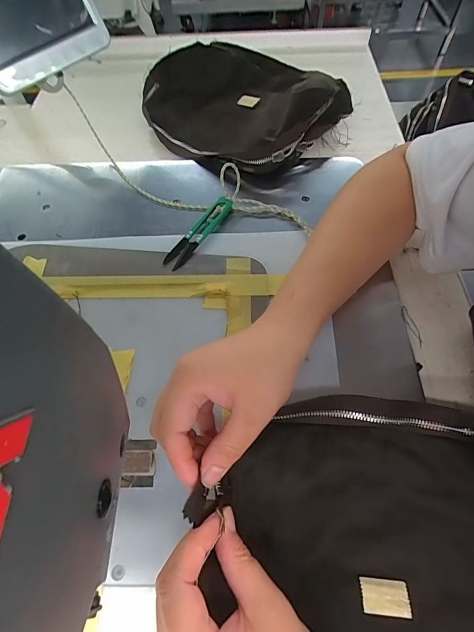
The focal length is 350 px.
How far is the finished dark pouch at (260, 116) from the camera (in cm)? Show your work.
Endpoints: (154, 65), (348, 116)
Real size: about 26.4 cm
Apparent size = sqrt((348 - 154)^2 + (116 - 65)^2) = 201 px
Depth = focal length * real size / apparent size = 350 * 26.4 / 201 = 46.0 cm
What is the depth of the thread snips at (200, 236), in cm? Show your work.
Endpoints: (227, 197), (165, 265)
Real size: about 9.8 cm
Apparent size = sqrt((227 - 165)^2 + (265 - 197)^2) = 92 px
Depth = focal length * real size / apparent size = 350 * 9.8 / 92 = 37.3 cm
